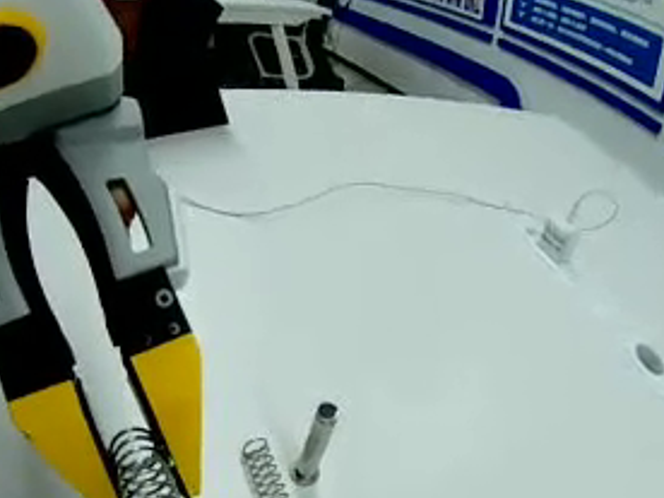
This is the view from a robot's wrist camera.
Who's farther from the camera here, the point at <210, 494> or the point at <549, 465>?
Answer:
point at <549, 465>
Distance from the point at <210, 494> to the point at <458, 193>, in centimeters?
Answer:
49.1
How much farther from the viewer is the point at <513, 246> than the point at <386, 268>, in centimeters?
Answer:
9.0
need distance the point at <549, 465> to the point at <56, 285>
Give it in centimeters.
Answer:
39.4
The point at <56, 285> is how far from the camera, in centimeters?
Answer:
35.2
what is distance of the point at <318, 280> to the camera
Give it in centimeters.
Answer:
42.4
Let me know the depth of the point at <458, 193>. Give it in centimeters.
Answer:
63.2
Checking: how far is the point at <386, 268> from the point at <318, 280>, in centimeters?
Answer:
7.0
